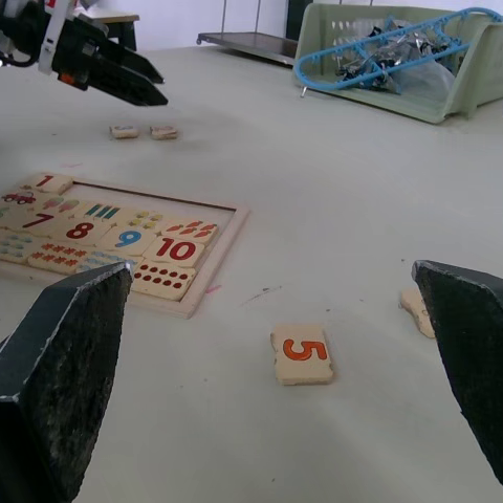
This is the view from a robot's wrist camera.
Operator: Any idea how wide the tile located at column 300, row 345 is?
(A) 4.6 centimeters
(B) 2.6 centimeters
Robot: (B)
